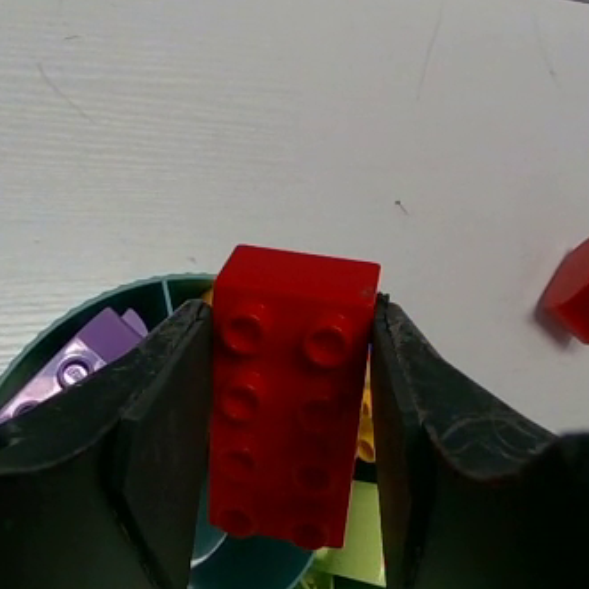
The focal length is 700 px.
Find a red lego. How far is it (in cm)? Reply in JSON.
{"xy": [292, 314], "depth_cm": 13.4}
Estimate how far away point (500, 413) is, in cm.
8.7
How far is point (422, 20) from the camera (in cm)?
45.4
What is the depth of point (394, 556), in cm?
9.7
